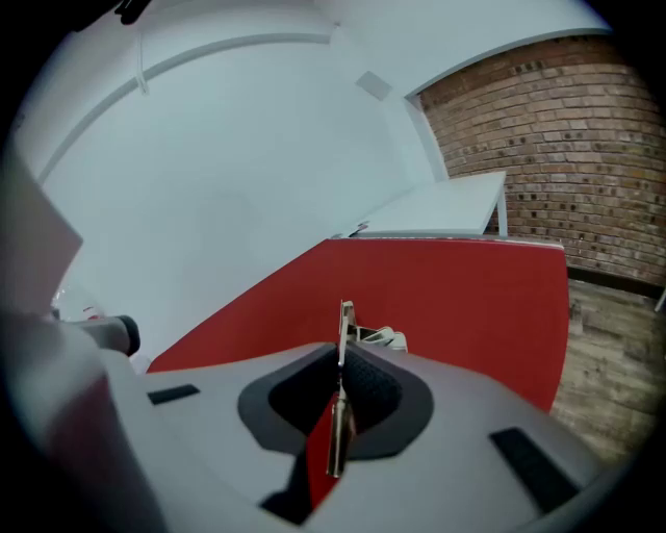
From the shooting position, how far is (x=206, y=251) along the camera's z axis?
0.560 metres

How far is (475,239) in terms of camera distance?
0.247 meters

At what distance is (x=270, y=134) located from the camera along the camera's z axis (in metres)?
0.591

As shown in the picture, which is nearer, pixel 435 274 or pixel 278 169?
pixel 435 274

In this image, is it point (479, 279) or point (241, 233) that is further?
point (241, 233)

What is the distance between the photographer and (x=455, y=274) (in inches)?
8.43

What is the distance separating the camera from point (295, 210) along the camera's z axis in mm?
711

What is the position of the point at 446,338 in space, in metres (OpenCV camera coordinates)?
(0.125, 0.084, 0.146)

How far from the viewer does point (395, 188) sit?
971mm

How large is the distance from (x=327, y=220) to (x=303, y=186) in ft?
0.672

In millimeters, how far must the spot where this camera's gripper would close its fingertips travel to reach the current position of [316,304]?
229

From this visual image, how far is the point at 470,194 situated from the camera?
455mm

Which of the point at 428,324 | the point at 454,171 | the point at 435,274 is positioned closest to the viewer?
the point at 428,324

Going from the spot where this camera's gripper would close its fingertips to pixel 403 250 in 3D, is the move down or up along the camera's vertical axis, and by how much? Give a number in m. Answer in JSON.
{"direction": "up", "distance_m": 0.087}

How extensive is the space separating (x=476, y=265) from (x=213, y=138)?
998 millimetres

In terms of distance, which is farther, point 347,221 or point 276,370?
point 347,221

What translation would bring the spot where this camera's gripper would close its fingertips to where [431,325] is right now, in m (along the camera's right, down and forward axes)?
(0.125, 0.022, 0.064)

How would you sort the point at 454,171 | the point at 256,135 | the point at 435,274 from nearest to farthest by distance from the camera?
the point at 435,274
the point at 256,135
the point at 454,171

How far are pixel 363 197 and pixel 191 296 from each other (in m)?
1.018

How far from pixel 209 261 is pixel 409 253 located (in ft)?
2.461

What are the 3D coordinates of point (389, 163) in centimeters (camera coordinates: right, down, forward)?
(36.3, -68.3, 92.4)

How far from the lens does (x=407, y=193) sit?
978 millimetres

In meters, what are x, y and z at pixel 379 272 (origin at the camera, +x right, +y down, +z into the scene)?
(0.092, 0.015, 0.324)

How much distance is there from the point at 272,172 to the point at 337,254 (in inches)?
19.85

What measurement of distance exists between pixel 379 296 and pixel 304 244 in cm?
56.7

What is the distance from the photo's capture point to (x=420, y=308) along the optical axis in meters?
0.199

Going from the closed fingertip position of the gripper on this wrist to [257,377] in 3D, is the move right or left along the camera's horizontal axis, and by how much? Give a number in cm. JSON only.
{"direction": "left", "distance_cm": 2.7}
